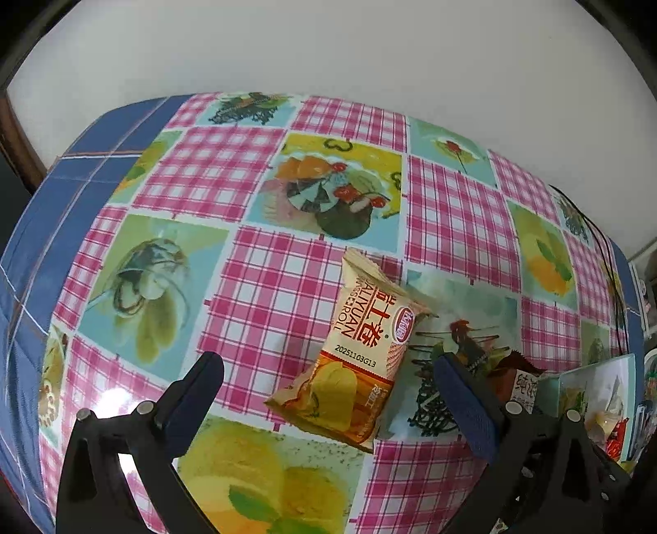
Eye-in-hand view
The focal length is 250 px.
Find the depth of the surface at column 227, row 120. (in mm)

The range from the camera to the surface at column 227, row 120 is 226 millimetres.

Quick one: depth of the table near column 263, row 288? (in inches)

Along the camera's viewing axis, the table near column 263, row 288 is 6.3 inches out.

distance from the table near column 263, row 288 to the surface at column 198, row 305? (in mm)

The Euclidean distance from the table near column 263, row 288 to the surface at column 198, row 305 measures 47 millimetres.

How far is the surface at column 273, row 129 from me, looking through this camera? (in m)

The surface at column 273, row 129 is at a depth of 0.221 metres.

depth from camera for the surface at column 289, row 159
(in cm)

The surface at column 289, row 159 appears at a camera distance of 20.5 centimetres.

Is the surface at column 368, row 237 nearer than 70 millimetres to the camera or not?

No

